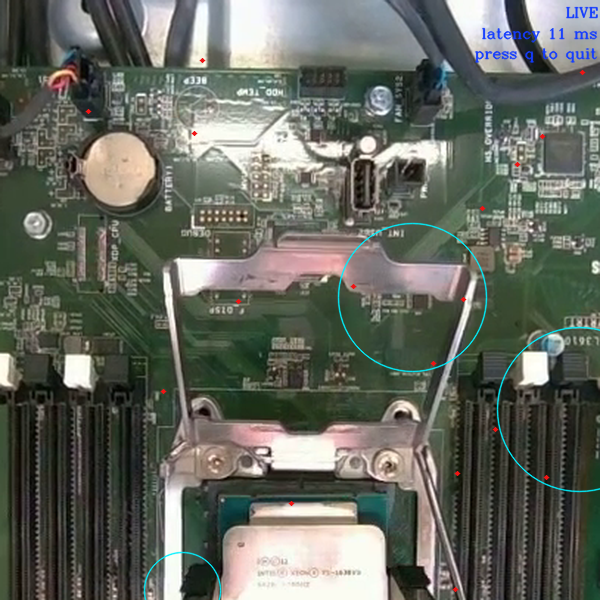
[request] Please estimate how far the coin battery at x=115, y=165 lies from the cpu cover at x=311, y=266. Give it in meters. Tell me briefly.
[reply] About 0.059m, straight-line.
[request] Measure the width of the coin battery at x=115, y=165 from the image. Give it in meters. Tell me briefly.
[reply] 0.021m or so.
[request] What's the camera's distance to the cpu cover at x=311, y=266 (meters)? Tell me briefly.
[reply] 0.162m or so.
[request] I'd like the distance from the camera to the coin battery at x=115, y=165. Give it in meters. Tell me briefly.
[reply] The camera is 0.156m from the coin battery at x=115, y=165.
